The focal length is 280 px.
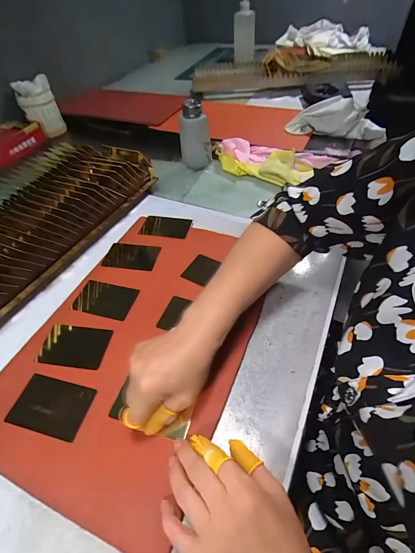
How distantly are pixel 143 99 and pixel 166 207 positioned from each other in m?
0.60

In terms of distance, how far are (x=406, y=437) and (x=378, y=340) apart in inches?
2.79

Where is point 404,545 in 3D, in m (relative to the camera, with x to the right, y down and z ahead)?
(0.173, 0.236, 0.246)

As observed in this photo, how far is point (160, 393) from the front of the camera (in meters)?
0.25

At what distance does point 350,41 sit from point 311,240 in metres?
1.09

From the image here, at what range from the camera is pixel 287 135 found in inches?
26.11

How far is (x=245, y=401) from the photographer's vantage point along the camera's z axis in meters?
0.30

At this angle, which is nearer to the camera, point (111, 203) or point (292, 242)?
point (292, 242)

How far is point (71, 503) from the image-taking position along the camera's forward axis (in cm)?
25.1

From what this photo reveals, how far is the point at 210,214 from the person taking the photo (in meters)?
0.52

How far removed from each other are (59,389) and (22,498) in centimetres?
9.5

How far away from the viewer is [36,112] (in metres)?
0.80

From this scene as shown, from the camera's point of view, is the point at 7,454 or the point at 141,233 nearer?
the point at 7,454

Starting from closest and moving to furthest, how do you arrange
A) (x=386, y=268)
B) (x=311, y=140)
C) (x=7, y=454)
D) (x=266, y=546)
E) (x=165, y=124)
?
(x=266, y=546), (x=386, y=268), (x=7, y=454), (x=311, y=140), (x=165, y=124)

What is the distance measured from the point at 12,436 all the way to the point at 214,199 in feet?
1.51

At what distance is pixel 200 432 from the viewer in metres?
0.28

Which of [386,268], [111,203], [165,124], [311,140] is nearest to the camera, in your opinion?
[386,268]

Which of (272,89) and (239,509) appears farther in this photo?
(272,89)

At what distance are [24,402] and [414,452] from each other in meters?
0.35

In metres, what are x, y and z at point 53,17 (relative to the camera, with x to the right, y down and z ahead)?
(-0.399, -0.672, 0.729)

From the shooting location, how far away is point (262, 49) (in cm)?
111.9

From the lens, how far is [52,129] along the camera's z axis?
2.729ft

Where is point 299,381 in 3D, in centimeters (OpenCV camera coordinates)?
(10.1, 11.6, 31.1)
